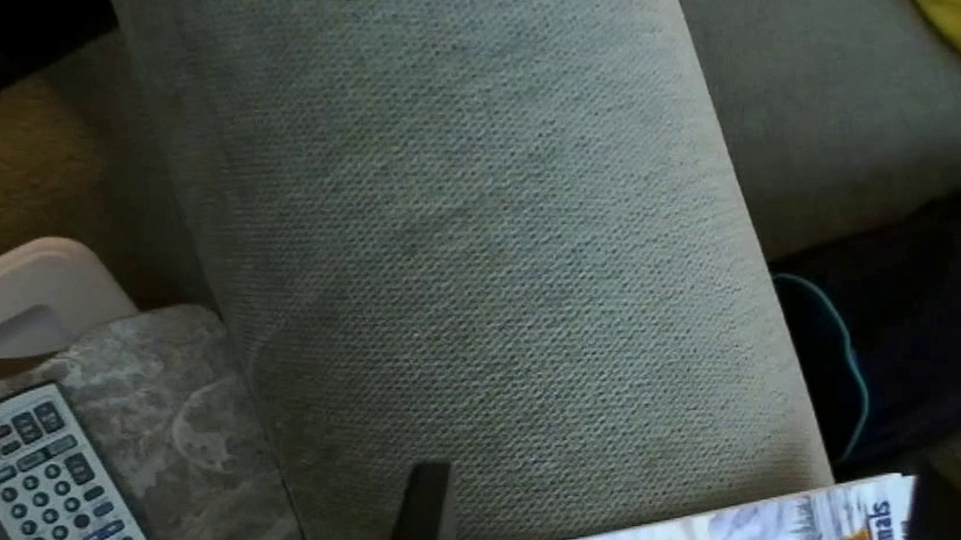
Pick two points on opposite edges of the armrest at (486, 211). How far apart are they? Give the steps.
True size ≈ 24.9 cm
Edges: (215, 301), (721, 134)
Apparent size = √((721 - 215)² + (301 - 134)²) = 533 px
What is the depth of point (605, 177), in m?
0.356
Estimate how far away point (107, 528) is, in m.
0.401
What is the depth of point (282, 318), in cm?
35.2
